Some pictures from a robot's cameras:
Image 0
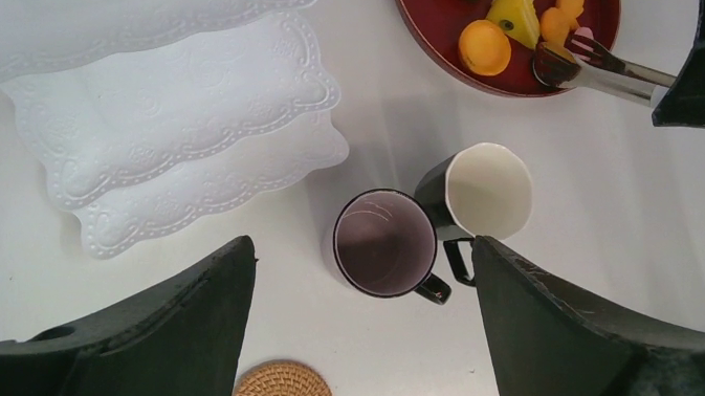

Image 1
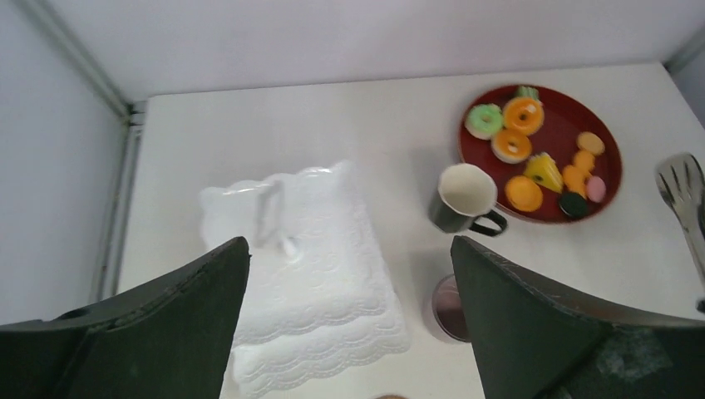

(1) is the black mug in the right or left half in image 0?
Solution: right
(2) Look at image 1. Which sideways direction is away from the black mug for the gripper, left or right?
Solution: left
